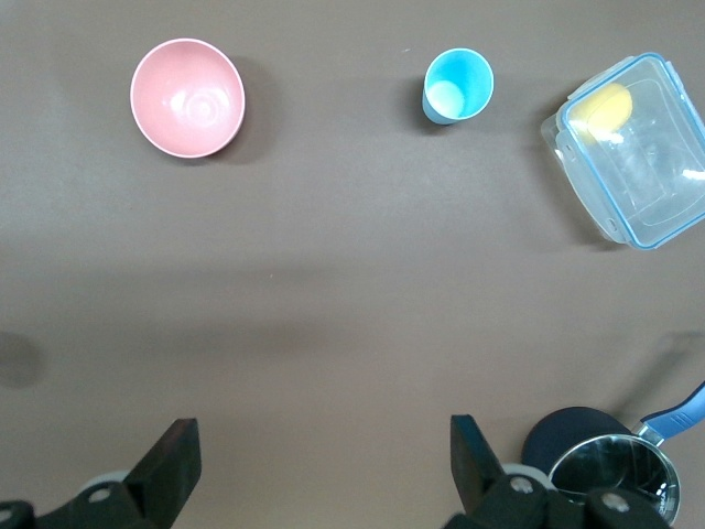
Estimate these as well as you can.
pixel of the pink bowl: x=187, y=98
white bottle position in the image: not in this picture
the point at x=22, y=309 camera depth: 0.576 m
